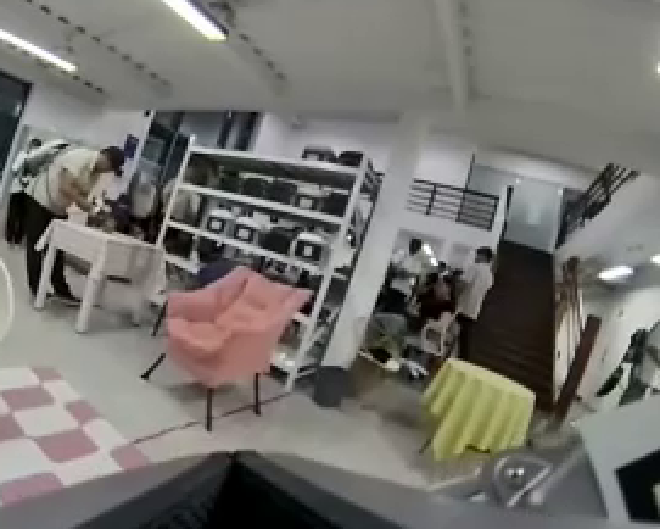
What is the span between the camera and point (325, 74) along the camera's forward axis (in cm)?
346.2

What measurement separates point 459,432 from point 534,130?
7.897 ft

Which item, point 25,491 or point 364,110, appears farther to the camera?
point 364,110

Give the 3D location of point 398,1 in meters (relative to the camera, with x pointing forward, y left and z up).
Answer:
(2.234, -0.534, 1.721)

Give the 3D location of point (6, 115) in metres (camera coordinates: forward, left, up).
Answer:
(3.715, 4.434, 2.257)

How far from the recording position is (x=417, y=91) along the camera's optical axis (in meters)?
3.292

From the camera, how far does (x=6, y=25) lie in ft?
8.719

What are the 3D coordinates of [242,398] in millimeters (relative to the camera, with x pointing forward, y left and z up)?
(2319, 555, -902)

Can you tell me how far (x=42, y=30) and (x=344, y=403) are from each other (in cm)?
479.1

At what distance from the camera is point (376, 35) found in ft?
8.760

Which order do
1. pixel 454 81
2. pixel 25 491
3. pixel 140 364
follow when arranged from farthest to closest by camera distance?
pixel 454 81 > pixel 140 364 > pixel 25 491

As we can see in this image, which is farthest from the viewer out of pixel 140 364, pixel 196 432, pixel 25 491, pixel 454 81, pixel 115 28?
pixel 115 28

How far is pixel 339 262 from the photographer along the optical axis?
3.223 m

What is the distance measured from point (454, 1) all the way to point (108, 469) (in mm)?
2605

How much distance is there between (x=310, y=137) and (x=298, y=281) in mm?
2930

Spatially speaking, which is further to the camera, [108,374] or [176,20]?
[176,20]

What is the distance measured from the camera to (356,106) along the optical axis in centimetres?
351.2

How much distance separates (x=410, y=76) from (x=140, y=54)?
3020mm

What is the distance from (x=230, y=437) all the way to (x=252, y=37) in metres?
3.241

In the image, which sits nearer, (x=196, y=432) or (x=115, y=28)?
(x=196, y=432)

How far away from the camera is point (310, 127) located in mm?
5388

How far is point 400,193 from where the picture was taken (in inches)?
131.68

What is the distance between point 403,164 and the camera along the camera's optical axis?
11.000 ft
